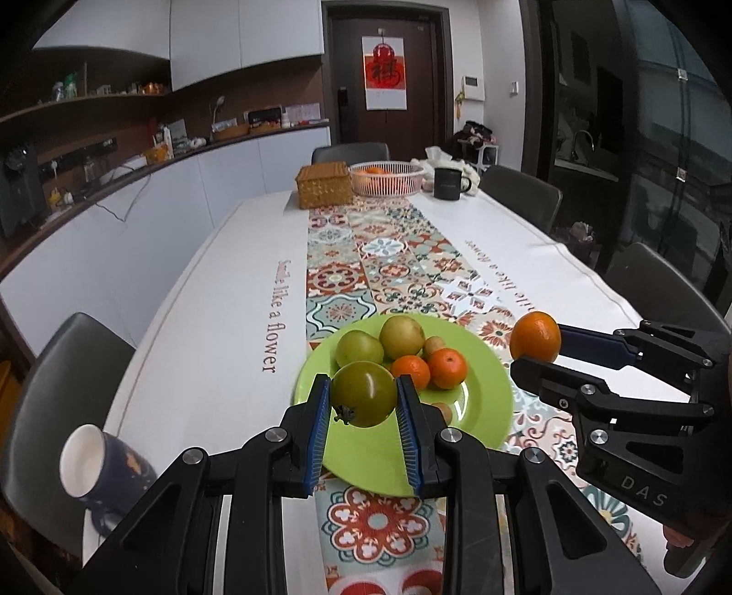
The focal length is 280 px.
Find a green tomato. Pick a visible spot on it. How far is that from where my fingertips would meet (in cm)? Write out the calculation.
Where the fingertips would meet: at (362, 384), depth ≈ 13.1 cm
Green tomato: at (362, 389), depth ≈ 9.8 cm
Forward = object depth − fingertip depth = 9.8 − 13.1 = -3.3 cm
Right of the fingertips ≈ 0.0 cm
Down from the fingertips ≈ -0.7 cm
Total distance = √(forward² + right² + down²) = √((-3.3)² + 0.0² + (-0.7)²) = 3.4 cm
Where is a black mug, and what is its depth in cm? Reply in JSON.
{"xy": [451, 180], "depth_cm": 73.2}
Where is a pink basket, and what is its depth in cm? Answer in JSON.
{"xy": [402, 178], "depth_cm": 75.8}
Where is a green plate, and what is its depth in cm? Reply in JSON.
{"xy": [367, 457], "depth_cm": 21.6}
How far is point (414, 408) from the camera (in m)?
0.09
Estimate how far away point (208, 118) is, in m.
1.43
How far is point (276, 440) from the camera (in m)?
0.07
